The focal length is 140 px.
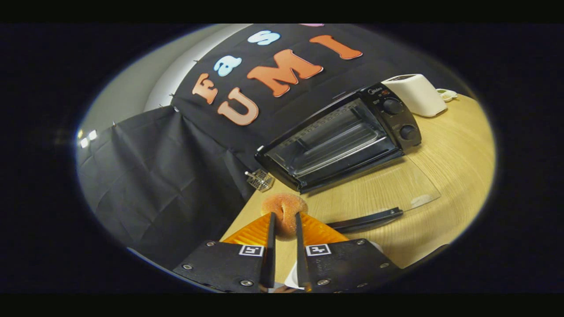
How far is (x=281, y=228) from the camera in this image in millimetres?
132

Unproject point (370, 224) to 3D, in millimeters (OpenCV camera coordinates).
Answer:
(129, 113, 168)

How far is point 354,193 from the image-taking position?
0.894ft

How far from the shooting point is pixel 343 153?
0.31 m

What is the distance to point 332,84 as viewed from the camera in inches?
22.40

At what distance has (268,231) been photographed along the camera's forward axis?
10.4 cm

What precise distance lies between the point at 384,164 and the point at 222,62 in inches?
37.56

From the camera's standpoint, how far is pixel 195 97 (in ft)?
2.47

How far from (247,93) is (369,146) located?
0.71 metres

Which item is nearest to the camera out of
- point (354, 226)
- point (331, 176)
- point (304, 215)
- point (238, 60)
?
point (304, 215)

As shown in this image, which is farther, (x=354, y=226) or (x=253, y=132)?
(x=253, y=132)

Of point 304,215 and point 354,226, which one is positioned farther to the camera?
point 354,226

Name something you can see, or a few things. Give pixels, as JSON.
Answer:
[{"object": "small wire basket", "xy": [261, 179]}, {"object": "wooden table", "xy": [444, 176]}, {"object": "white toaster", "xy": [416, 94]}]

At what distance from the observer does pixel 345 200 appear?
278 mm

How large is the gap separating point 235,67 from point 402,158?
0.89 meters

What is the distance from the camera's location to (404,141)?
0.686ft

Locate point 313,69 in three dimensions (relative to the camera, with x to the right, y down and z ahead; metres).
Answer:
(0.135, -0.511, 0.538)

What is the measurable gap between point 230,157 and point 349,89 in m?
0.94
